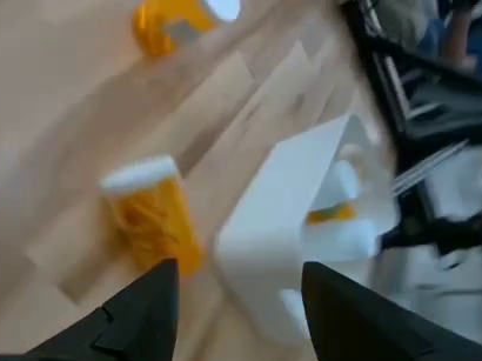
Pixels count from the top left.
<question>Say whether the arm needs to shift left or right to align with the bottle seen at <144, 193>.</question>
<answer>left</answer>
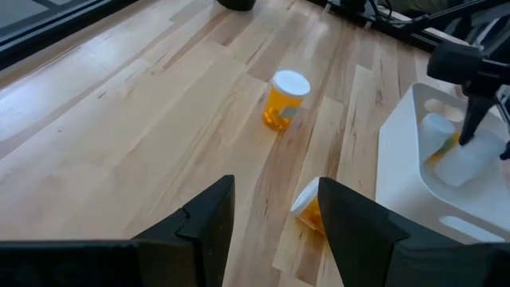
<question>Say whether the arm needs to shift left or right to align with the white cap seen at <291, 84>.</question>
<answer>right</answer>
